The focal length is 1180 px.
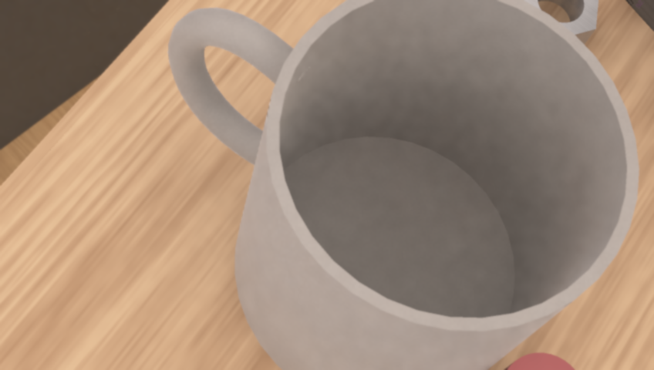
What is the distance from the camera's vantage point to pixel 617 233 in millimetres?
275

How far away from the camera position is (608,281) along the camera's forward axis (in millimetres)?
374

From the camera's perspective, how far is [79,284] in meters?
0.35

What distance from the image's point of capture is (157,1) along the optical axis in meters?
1.59

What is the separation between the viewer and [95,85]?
0.37 m

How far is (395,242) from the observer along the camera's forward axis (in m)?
0.36

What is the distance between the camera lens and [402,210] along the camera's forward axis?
0.37 meters

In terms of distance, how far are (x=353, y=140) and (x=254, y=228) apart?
0.08 m

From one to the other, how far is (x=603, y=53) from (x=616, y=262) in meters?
0.07

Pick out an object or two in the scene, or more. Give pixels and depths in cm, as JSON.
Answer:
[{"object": "mug", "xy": [416, 178], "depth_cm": 37.2}]

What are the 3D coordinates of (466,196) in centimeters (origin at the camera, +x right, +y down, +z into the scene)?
(4.4, 0.4, 37.2)

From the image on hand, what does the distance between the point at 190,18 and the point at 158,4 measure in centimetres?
132.9

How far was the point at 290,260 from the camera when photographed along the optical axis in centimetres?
27.7

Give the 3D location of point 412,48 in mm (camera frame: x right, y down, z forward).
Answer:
(23, -37, 320)

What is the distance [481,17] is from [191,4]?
0.398 ft

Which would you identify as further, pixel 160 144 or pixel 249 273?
pixel 160 144

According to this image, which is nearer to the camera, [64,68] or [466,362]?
[466,362]

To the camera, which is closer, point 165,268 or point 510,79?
point 510,79
